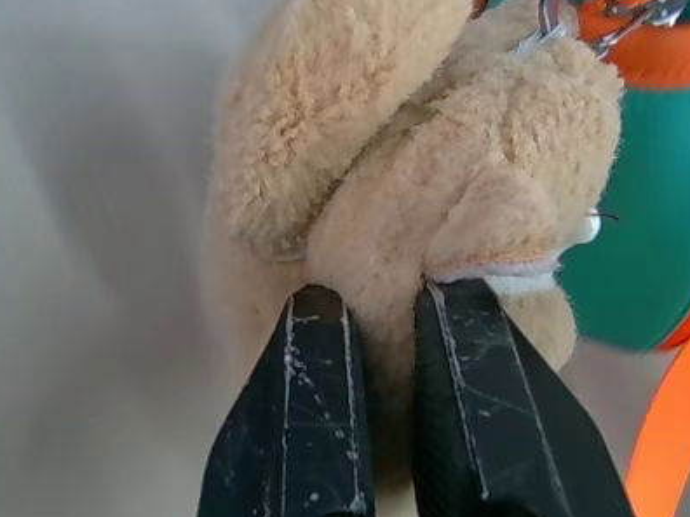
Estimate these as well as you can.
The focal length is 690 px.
Distance of the plush charm at (417, 162) from the lens? (in mm)
The plush charm at (417, 162) appears at a camera distance of 89 millimetres.

Estimate how far from the lens the surface at (614, 514) is. (in mm)
The surface at (614, 514) sits 60 millimetres from the camera.

Say whether the surface at (408, 213) is located less than 54 millimetres from the camera that shot this.
No.

quick q: the surface at (307, 474) farther from cam than the surface at (347, 93)?
No.

Tell me which of the surface at (93, 63) and the surface at (413, 171) sits nearer to the lens.
From the camera's viewpoint, the closer of the surface at (93, 63) and the surface at (413, 171) is the surface at (413, 171).

camera to the surface at (537, 223) distance pls
(in mm)
The surface at (537, 223) has a depth from the camera of 82 millimetres.

